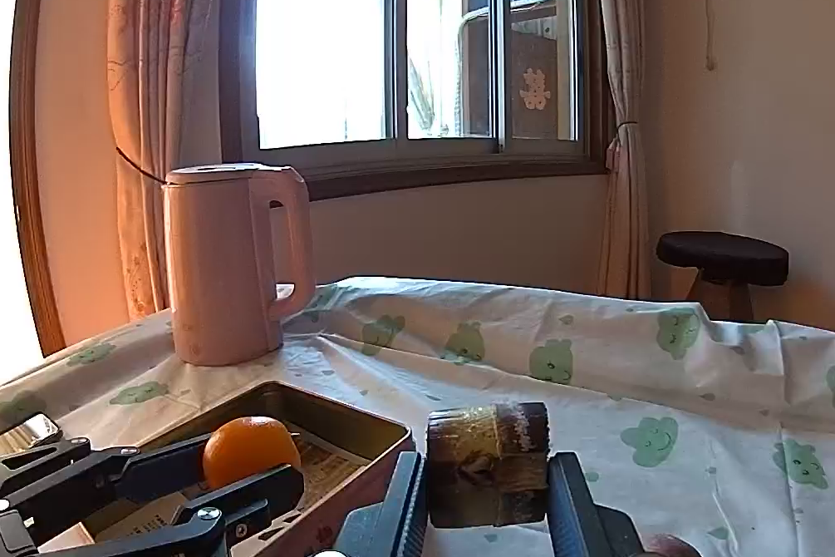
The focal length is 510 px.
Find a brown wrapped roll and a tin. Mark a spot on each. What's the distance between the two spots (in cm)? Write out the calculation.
Brown wrapped roll: at (485, 463), depth: about 11.4 cm
Tin: at (344, 419), depth: about 34.7 cm
Difference across the image: about 10.3 cm
Depth difference = 34.7 - 11.4 = 23.3 cm
Distance = sqrt(difference across the image^2 + depth difference^2) = sqrt(10.3^2 + 23.3^2) = 25.5 cm
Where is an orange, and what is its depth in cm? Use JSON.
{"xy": [250, 448], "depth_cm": 16.8}
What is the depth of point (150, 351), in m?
0.51
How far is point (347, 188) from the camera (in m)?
1.38
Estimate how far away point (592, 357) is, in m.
0.46
